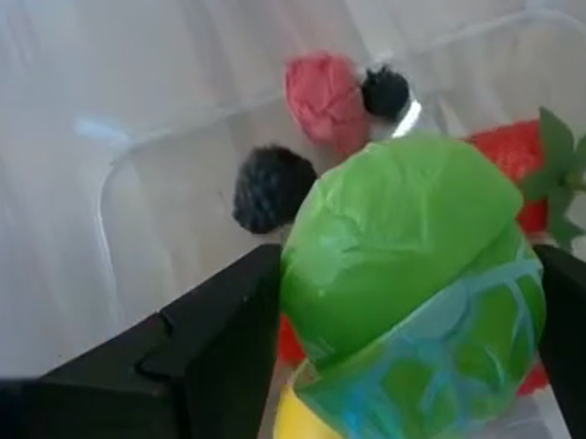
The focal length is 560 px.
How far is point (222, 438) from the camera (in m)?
0.072
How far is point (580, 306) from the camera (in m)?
0.085
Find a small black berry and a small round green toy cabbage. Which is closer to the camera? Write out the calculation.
Small black berry: at (277, 178), depth ≈ 15.2 cm
Small round green toy cabbage: at (414, 294), depth ≈ 8.5 cm
Comparison: 8.5 < 15.2
Closer to the camera: small round green toy cabbage
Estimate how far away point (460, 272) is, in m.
0.086
